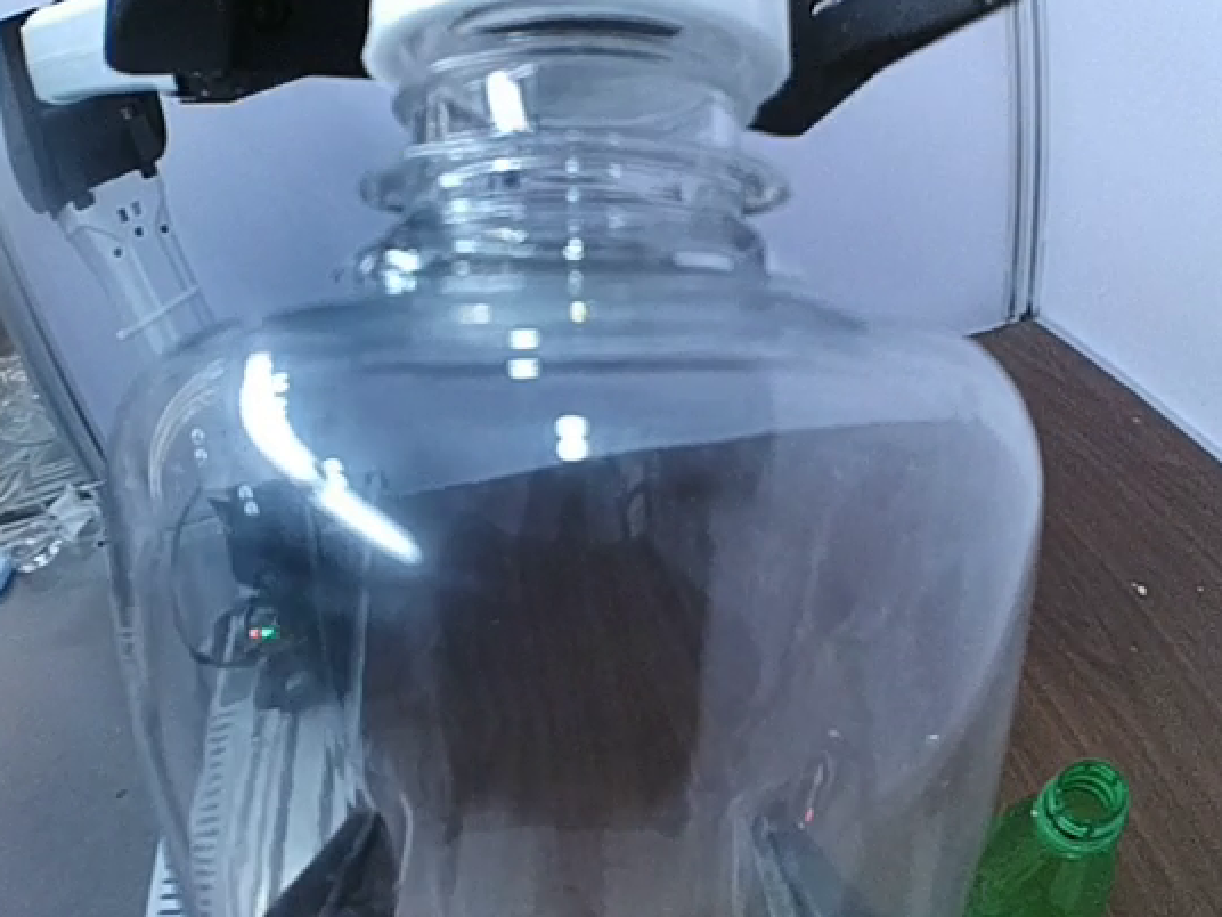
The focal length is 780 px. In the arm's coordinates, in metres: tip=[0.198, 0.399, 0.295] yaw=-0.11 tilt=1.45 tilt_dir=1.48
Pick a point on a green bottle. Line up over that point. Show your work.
Green bottle: at (1043, 877)
Spot straight below the gripper: below the image
Error right in the image: about 0.130 m
Error up in the image: about 0.037 m
Image right, in the arm's axes = (cos(yaw), sin(yaw)) = (cos(-0.11), sin(-0.11)) = (0.994, -0.110)
Image up, in the arm's axes = (-sin(yaw), cos(yaw)) = (0.110, 0.994)
Move = error right * image right + error up * image up = 0.130 * (0.994, -0.110) + 0.037 * (0.110, 0.994) = (0.133, 0.022) m
Target = tip + move = (0.198, 0.399) + (0.133, 0.022) = (0.331, 0.421) m
Length of the move = sqrt(0.133^2 + 0.022^2) = 0.135 m
Lined up to begin with (within 0.02 m)? 0.135 >= 0.02, so no
